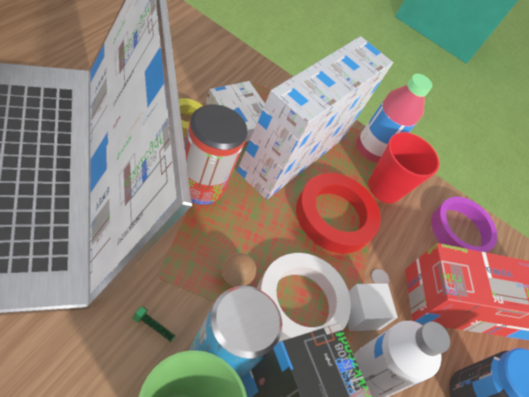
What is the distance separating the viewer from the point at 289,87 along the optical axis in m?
0.562

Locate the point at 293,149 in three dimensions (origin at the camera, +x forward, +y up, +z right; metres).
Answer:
(0.577, 0.058, 0.034)

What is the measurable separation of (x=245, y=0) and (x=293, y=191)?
155.1cm

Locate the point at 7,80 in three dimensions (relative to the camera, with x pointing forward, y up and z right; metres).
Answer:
(0.633, 0.152, -0.331)

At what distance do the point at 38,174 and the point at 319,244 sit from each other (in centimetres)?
35.5

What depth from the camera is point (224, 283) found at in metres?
0.579

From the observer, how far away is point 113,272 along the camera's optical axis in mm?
465

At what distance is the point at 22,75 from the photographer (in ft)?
2.115

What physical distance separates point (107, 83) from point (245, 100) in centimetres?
20.4

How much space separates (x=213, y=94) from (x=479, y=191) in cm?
138.7

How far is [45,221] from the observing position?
0.544 meters

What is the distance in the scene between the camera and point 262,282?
56.7 cm

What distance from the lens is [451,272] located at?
0.589 meters

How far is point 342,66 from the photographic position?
61.3cm

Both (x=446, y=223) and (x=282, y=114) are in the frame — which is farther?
(x=446, y=223)

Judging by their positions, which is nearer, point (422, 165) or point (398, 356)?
point (398, 356)

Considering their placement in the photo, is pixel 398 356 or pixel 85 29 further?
pixel 85 29

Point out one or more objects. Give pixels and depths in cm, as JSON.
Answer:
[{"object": "bottle", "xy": [402, 356], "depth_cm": 48.6}]
